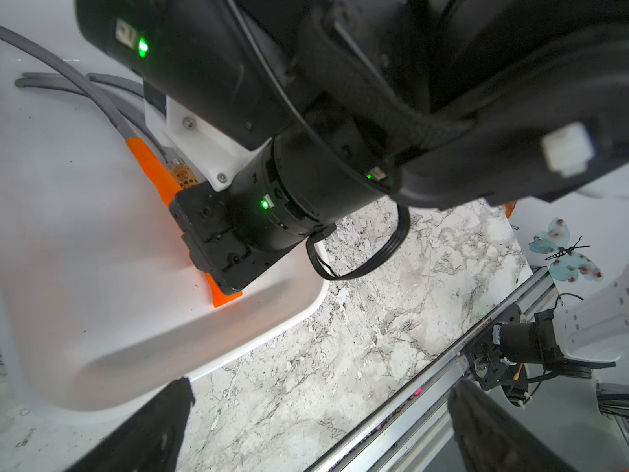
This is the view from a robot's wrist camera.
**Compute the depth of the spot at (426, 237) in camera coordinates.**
49.4 centimetres.

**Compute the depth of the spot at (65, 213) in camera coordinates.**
25.2 centimetres.

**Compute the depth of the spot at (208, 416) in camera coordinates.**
26.1 centimetres.

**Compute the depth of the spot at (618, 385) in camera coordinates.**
57.8 centimetres.

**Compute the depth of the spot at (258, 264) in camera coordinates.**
17.8 centimetres.

